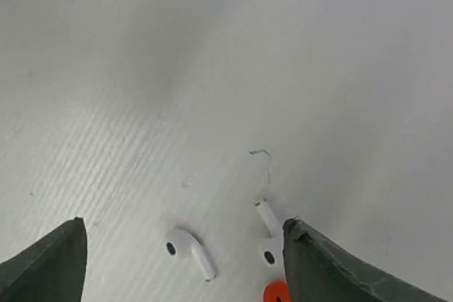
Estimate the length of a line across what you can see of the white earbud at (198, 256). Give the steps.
Real span ≈ 3.2 cm
Opposite edges: (166, 233), (217, 270)
Span in pixels = sqrt((217 - 166)^2 + (270 - 233)^2) = 63 px
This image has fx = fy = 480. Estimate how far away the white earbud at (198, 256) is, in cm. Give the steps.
Depth = focal length * real span / span in pixels = 480 * 3.2 / 63 = 24.4 cm
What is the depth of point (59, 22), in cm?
24.3
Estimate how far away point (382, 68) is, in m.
0.221
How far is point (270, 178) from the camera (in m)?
0.231
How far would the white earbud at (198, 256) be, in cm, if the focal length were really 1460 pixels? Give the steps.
Depth = focal length * real span / span in pixels = 1460 * 3.2 / 63 = 74.2 cm
